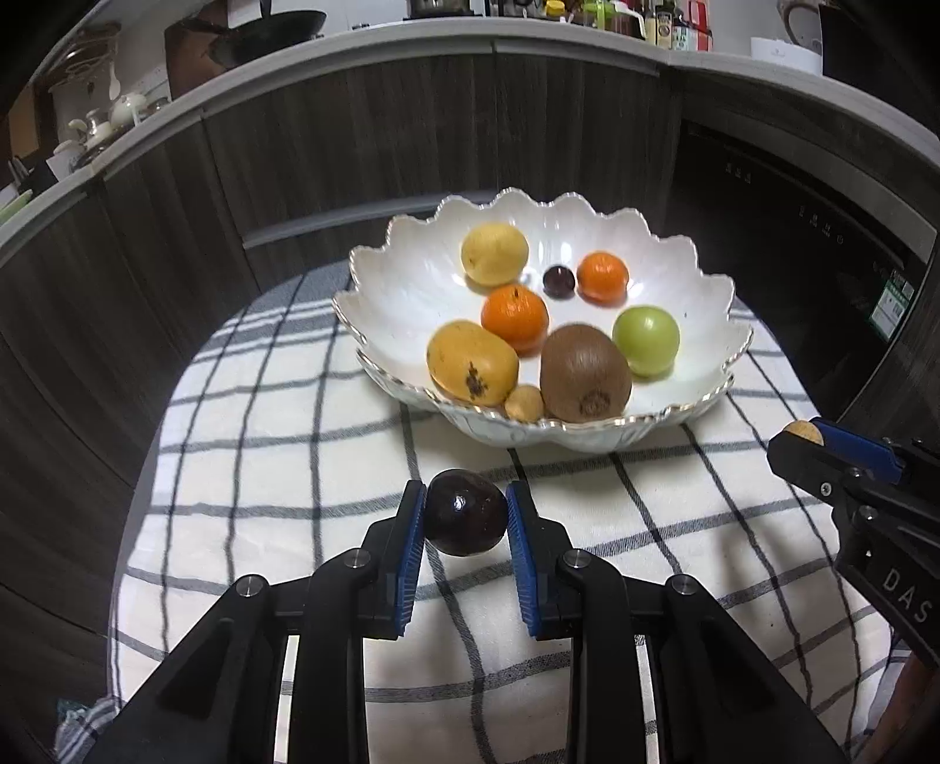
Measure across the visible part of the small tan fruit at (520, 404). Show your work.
True size ~ 2.2 cm
Edges: (504, 404), (543, 404)
Size in pixels = 543 - 504 = 39 px
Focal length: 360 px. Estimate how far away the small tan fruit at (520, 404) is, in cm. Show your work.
Distance = focal length * true size / size in pixels = 360 * 2.2 / 39 = 20.3 cm
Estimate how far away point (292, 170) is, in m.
0.569
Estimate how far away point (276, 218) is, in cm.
64.1
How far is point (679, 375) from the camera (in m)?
0.218
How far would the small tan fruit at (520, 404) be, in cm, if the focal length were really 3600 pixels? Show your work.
Distance = focal length * true size / size in pixels = 3600 * 2.2 / 39 = 203.1 cm
